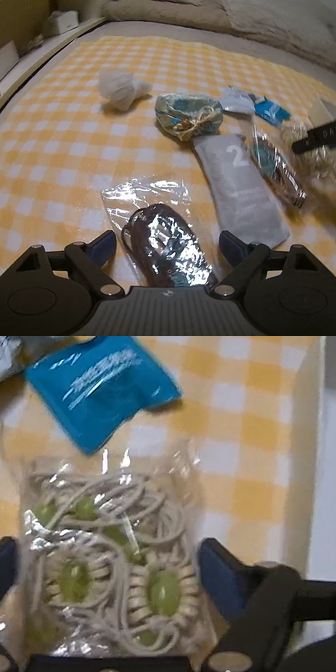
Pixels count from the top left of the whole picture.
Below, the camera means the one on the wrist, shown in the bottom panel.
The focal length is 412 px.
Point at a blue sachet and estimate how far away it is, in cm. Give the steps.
Location: (103, 384)
Edge pixels: (52, 416), (150, 353)
Size in the image = √((150 − 52)² + (416 − 353)²) = 117 px
Physical size ≈ 6.4 cm
Distance = focal length × physical size ÷ size in the image = 412 × 6.4 ÷ 117 = 22.5 cm
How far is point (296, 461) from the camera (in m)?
0.185
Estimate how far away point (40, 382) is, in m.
0.226
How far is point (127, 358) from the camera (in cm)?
21.9
